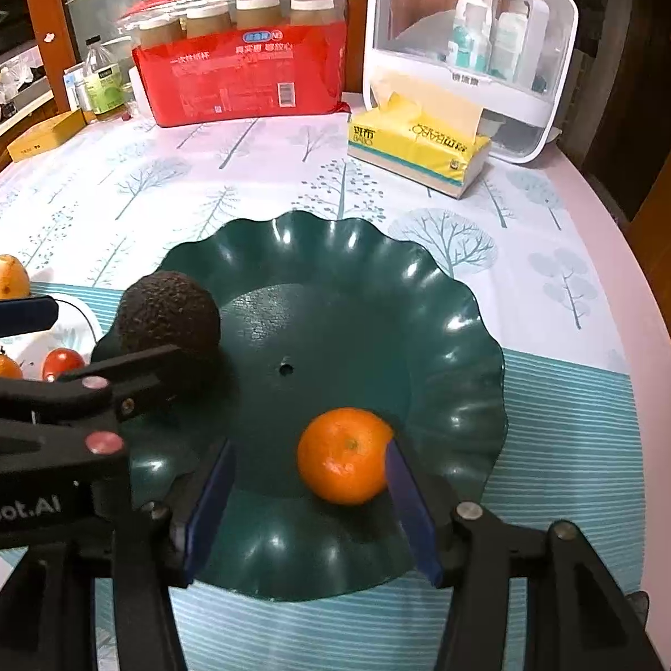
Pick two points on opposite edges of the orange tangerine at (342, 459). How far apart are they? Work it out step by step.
Physical span ~ 4.4 cm
Opposite edges: (337, 504), (349, 407)
Span in the image = sqrt((349 - 337)**2 + (504 - 407)**2) = 98 px
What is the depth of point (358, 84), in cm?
46.5
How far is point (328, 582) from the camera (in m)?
0.13
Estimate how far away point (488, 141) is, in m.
0.29
